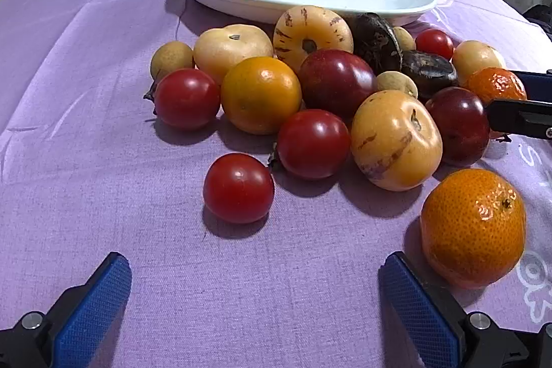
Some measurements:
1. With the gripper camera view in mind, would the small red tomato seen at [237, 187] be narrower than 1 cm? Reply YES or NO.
NO.
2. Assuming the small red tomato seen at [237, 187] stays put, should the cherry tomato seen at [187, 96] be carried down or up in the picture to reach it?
Down.
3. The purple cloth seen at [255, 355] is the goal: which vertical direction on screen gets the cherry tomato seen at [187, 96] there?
Down.
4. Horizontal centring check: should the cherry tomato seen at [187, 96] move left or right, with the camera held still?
Right.
